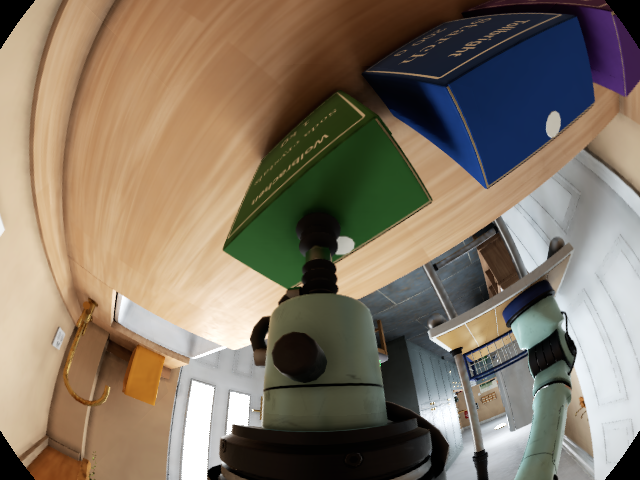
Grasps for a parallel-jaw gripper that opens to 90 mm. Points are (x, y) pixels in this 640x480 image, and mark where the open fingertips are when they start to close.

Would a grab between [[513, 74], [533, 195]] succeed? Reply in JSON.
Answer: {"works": false, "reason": "finger_hits_object"}

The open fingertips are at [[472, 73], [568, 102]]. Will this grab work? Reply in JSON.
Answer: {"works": false, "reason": "too_narrow"}

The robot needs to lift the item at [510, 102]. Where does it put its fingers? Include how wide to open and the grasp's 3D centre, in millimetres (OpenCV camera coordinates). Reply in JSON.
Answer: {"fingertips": [[498, 11], [544, 150]], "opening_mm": 88, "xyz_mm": [110, -79, 59]}

